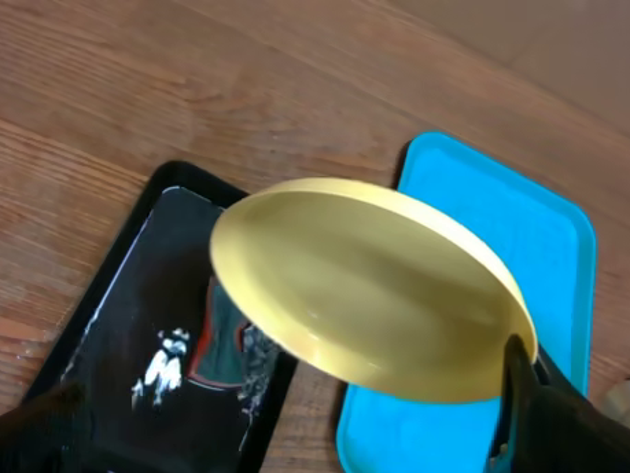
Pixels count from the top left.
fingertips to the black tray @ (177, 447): 11.1 centimeters to the left, then 24.4 centimeters down, then 19.2 centimeters forward.
